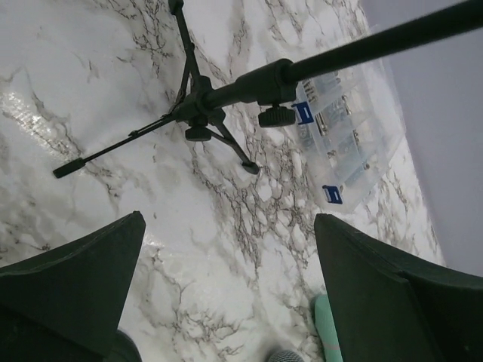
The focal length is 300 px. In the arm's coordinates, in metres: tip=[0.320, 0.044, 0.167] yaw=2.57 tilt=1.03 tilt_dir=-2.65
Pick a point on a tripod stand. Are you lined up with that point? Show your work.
Tripod stand: at (200, 113)
Where the gripper would land, going straight down: (132, 201)
Gap right in the picture: about 0.028 m
Gap up in the picture: about 0.071 m
Picture right, in the arm's axes = (cos(yaw), sin(yaw)) = (cos(2.57), sin(2.57)) = (-0.841, 0.541)
Picture up, in the arm's axes = (-sin(yaw), cos(yaw)) = (-0.541, -0.841)
Move = gap right * picture right + gap up * picture up = 0.028 * (-0.841, 0.541) + 0.071 * (-0.541, -0.841) = (-0.062, -0.045) m
Goal = tip + move = (0.320, 0.044) + (-0.062, -0.045) = (0.258, -0.001) m
Length of the move = sqrt((-0.062)^2 + (-0.045)^2) = 0.077 m
Lined up (within 0.02 m)? 0.077 >= 0.02, so no
